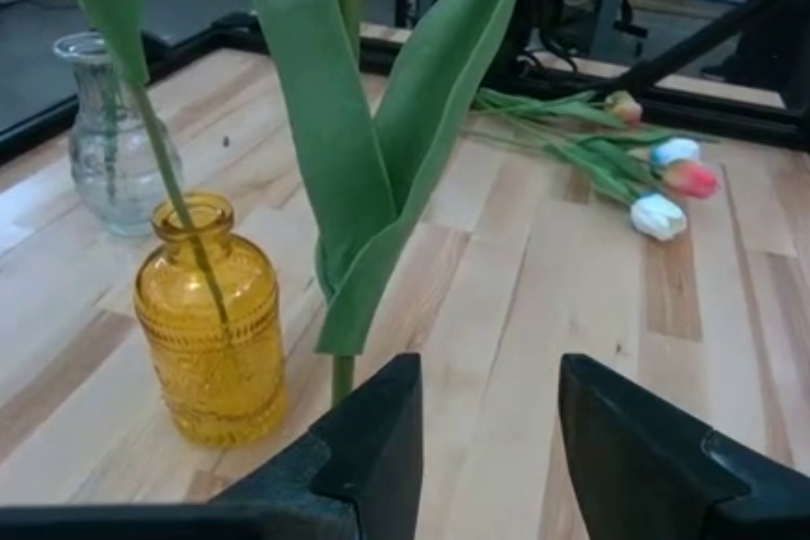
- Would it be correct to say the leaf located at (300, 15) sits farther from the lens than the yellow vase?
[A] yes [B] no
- [B]
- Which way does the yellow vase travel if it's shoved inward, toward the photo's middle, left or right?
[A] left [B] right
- [B]
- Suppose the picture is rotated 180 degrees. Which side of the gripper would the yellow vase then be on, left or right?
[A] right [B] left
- [A]
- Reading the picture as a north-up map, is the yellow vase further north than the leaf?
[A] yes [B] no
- [B]
